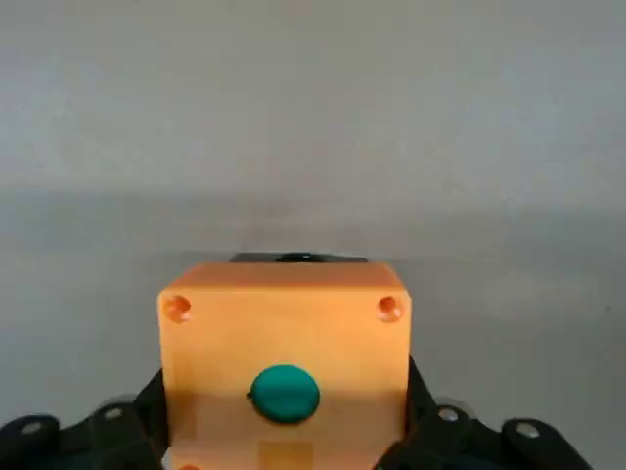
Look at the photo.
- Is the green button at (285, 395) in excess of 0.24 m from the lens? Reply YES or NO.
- NO
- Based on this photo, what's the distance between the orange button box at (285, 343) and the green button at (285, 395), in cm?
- 1.7 cm
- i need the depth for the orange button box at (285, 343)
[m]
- 0.116 m
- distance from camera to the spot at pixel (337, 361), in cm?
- 11.7 cm
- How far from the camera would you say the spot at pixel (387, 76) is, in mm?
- 180 mm
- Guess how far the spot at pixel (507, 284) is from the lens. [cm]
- 19.6 cm
